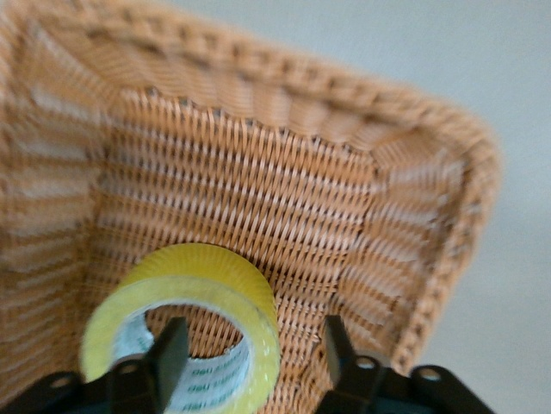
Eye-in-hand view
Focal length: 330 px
Operator: how far forward along the approach axis is the basket near (159, 128) relative to the finger tips
Answer in centimeters.
Robot: The approach depth from the fingertips to the basket near (159, 128) is about 5.1 centimeters.
Operator: Still short of the tape near (207, 276) after the jaws advance 4 centimeters straight ahead? (Y/N)
Robot: N
Operator: State whether the tape near (207, 276) appears left or right of the gripper.
Robot: To grasp the tape near (207, 276), the jaws have to slide left.
Operator: Tell me the up/down offset of the tape near (207, 276) relative to the end effector's line of sight in the wrist image. Answer in centimeters.
Robot: In the wrist view, the vertical jog that puts the tool tip in line with the tape near (207, 276) is 2.1 centimeters up.
Operator: The basket near (159, 128) — how much sideways and how much up or down to line up in centimeters?
Robot: To aim the arm at the basket near (159, 128), jog it 6.0 centimeters to the left and 10.3 centimeters up.
